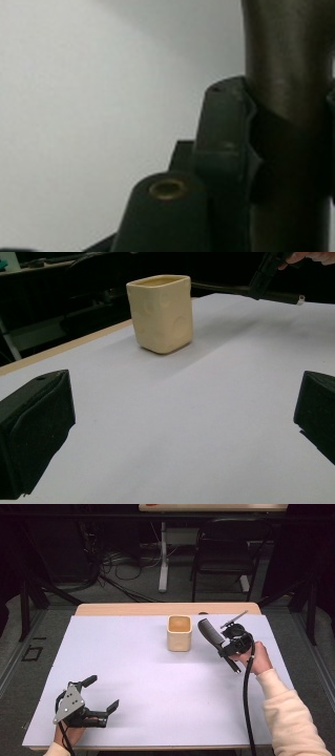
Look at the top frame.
The z-distance from the camera to the dark plastic comb at <299, 48> is 7 centimeters.
The scene depth at the spot at pixel <318, 199> is 8 centimeters.
The camera is separated from the spot at pixel <35, 206> by 18 centimeters.
The camera is separated from the spot at pixel <101, 229> by 18 centimeters.
From where the picture was taken, the spot at pixel <17, 218> is about 18 centimeters away.
The camera's distance to the spot at pixel <225, 227> comes out to 7 centimeters.
Measured point to point, the spot at pixel <225, 227> and the dark plastic comb at <299, 48> are 3 centimeters apart.
